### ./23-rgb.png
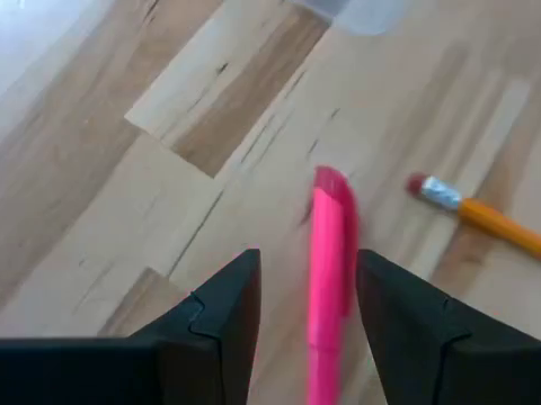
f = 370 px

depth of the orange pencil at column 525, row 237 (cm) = 13.5
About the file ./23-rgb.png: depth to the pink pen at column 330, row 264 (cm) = 12.6
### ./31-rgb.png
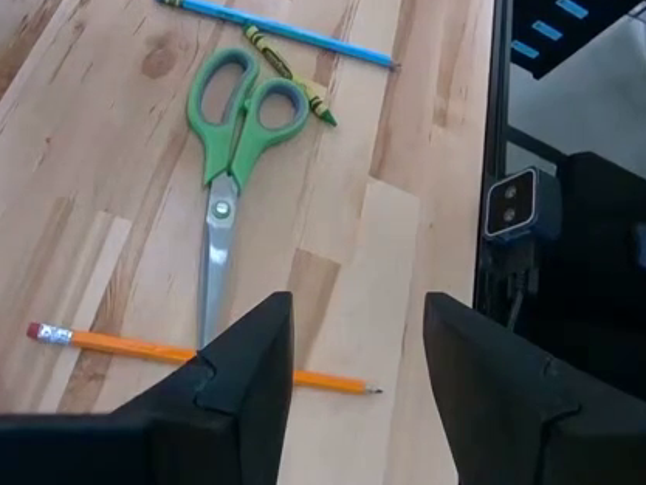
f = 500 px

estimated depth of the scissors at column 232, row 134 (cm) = 31.0
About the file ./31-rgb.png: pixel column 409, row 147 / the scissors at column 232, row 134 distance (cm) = 13.6
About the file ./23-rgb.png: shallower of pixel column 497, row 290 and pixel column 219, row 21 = pixel column 497, row 290
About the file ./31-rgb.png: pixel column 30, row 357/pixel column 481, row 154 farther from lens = pixel column 481, row 154
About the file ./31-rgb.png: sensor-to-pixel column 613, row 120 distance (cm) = 207.4
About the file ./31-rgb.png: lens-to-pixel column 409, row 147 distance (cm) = 37.4
